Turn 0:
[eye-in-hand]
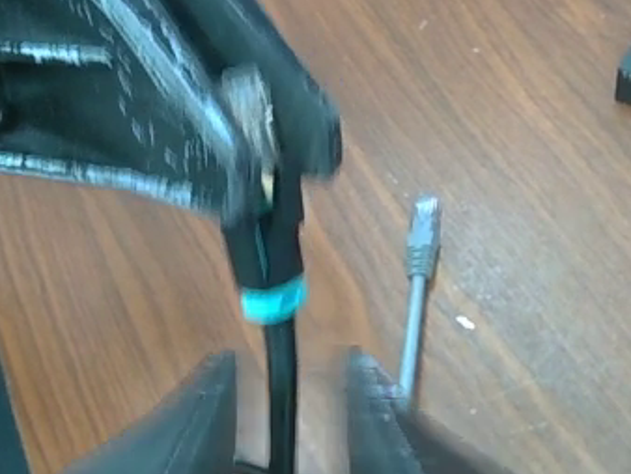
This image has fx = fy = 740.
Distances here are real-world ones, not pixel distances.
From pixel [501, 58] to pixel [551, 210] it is 4 inches.
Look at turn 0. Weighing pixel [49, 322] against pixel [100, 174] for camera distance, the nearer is pixel [100, 174].
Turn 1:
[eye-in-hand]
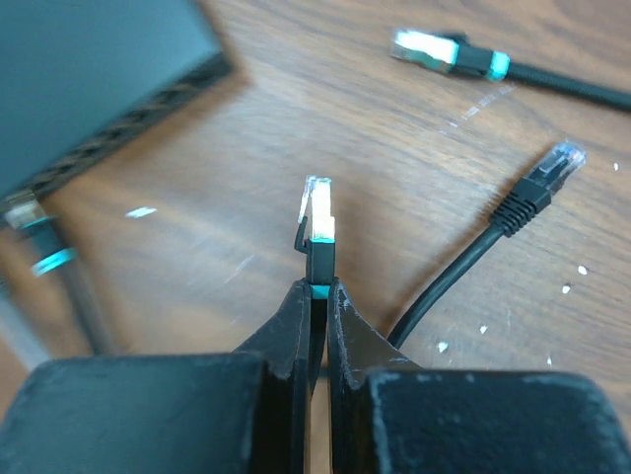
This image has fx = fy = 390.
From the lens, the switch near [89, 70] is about 6 inches away.
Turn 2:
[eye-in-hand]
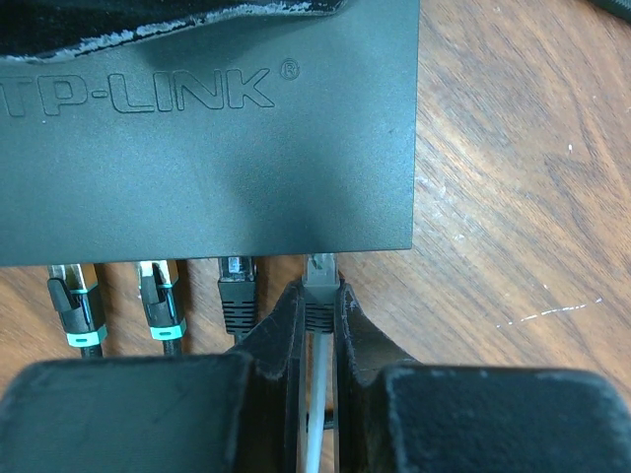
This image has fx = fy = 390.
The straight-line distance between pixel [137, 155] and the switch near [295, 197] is 2 inches.
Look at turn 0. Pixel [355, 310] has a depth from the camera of 14 inches.
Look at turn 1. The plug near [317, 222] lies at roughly 5 inches from the camera.
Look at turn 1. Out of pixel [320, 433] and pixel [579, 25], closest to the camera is pixel [579, 25].
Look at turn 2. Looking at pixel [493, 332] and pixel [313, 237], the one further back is pixel [493, 332].
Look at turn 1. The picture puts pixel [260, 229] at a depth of 7 inches.
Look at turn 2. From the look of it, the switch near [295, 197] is 5 inches from the camera.
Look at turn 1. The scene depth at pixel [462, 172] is 6 inches.
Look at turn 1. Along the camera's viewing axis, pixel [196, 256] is 7 inches out.
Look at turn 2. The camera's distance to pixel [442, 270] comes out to 6 inches.
